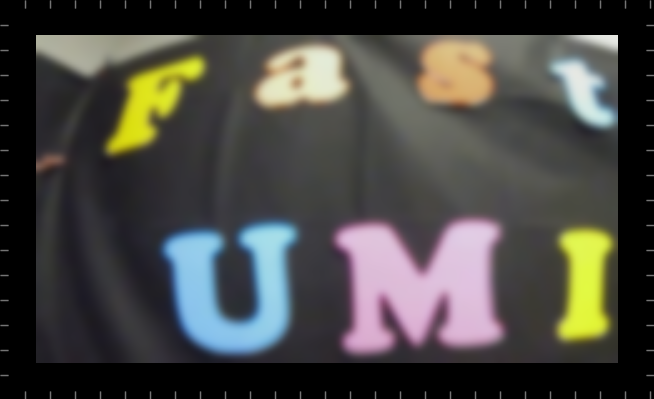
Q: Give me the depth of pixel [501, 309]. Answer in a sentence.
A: It's about 66.0 centimeters away.
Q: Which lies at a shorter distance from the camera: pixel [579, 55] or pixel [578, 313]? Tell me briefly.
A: Should be pixel [578, 313].
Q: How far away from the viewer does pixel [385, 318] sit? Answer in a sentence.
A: It's about 70.1 centimeters away.
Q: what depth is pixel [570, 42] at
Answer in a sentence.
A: Its depth is about 86.4 centimeters.
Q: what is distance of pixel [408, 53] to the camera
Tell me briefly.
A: Close to 87.3 centimeters.
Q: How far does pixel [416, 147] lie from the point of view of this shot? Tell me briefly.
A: Looks like 79.1 centimeters.
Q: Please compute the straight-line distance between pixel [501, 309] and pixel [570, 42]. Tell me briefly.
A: Roughly 100.9 centimeters in a straight line.
